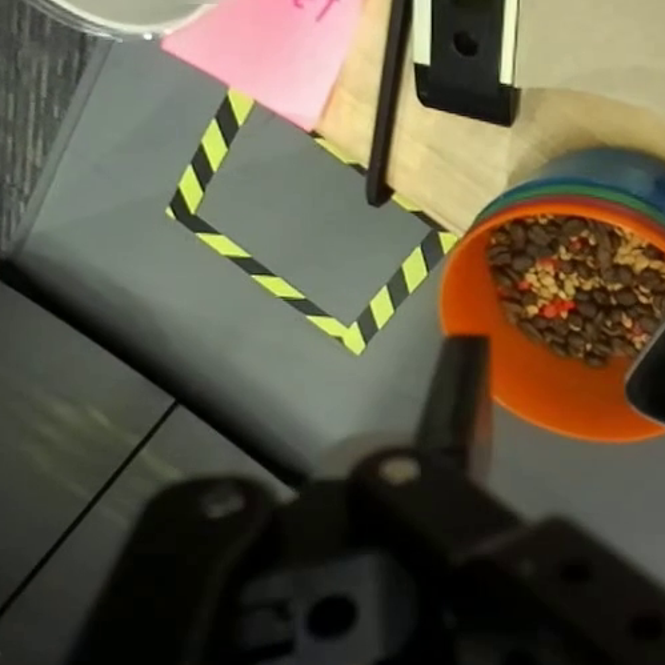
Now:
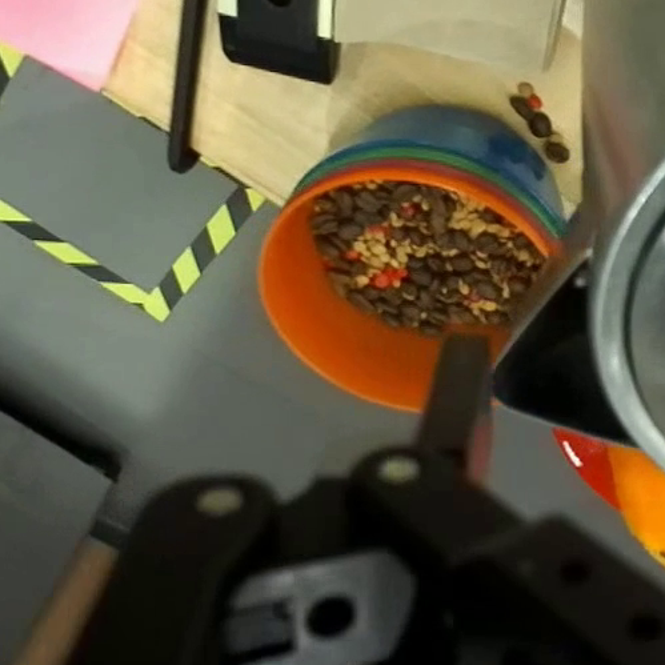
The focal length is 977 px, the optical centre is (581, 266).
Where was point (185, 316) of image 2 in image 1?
[379, 350]
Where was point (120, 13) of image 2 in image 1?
[332, 64]
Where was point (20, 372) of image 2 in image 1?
[233, 395]
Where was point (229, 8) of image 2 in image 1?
[424, 58]
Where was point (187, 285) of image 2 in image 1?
[382, 321]
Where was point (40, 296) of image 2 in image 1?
[255, 327]
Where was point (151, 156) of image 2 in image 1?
[353, 194]
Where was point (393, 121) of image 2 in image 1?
[566, 161]
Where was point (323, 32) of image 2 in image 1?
[504, 79]
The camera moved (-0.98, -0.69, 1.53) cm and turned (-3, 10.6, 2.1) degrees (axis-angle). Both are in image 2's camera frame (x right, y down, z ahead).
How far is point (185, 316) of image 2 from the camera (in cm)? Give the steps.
Same point in image 1: (379, 350)
Lens distortion: small
Corrected for the turn = (379, 350) rotated by (3, -10.6, -2.1) degrees = (184, 313)
Shift in y = 313 - 316 = -3 px, too small to triangulate
Estimated depth: about 198.3 cm
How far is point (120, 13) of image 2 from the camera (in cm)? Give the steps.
Same point in image 1: (332, 64)
Lens distortion: small
Corrected for the turn = (332, 64) rotated by (3, -10.6, -2.1) degrees = (114, 7)
Shift in x = 114 - 120 = -6 px, too small to triangulate
Estimated depth: about 38.8 cm
